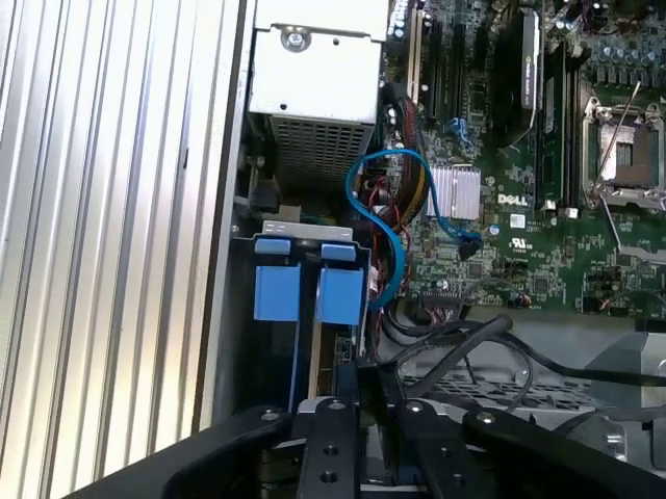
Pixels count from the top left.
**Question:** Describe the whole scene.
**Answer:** An open computer case is seen from above, with a green circuit board on the right and a perforated metal box at the top. Blue plastic tabs and a curved blue cable sit near the middle, with black cables below. A ridged, shiny metal surface fills the left side, and dark gripper jaws reach in from the bottom.

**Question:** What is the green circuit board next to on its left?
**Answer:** A bundle of cables and a metal box

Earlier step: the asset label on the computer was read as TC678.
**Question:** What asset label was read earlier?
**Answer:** The asset label was read as TC678.

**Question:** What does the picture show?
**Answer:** A dark gripper reaches into an open computer case containing a green Dell circuit board, cables and blue plastic parts.

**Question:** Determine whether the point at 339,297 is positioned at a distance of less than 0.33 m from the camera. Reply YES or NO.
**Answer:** YES.

